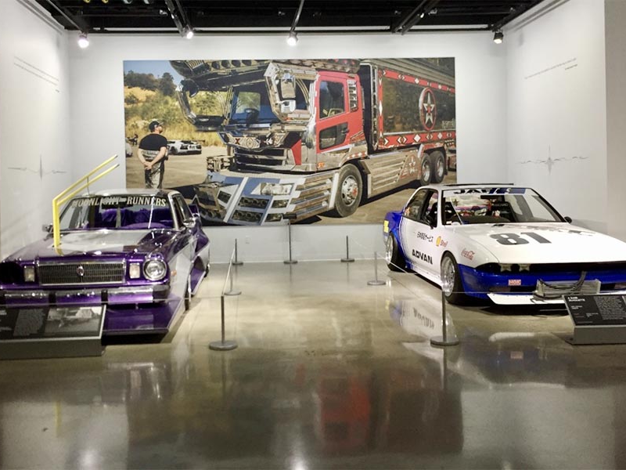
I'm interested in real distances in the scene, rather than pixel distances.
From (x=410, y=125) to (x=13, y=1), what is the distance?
6585 millimetres

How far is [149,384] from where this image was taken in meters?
4.14

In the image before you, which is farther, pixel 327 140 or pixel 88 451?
pixel 327 140

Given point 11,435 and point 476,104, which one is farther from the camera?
point 476,104

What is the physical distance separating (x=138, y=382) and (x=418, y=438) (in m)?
2.02

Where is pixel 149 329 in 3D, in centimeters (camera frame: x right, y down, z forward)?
(-137, 79, 516)

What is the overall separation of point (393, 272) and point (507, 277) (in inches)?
136

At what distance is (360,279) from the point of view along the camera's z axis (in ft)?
28.5

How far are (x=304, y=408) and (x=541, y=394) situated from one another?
4.85 ft

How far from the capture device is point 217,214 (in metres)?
10.8

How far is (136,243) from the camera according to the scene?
221 inches

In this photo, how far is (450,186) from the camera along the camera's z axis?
755 cm

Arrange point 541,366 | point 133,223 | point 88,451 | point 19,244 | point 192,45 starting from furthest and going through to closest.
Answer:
1. point 192,45
2. point 19,244
3. point 133,223
4. point 541,366
5. point 88,451

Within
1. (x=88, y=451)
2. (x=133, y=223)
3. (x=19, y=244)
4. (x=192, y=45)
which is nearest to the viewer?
(x=88, y=451)

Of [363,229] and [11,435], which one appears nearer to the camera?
[11,435]

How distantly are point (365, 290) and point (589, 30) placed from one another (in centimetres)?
463

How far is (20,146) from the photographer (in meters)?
8.23

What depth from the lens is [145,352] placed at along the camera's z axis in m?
4.95

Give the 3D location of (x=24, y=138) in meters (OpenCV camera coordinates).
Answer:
(-3.94, -1.32, 8.38)

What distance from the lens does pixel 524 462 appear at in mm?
2845

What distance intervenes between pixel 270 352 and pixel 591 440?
98.5 inches

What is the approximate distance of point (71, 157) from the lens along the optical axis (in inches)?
420

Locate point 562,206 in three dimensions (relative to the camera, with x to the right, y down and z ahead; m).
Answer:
(3.73, -0.43, 9.12)
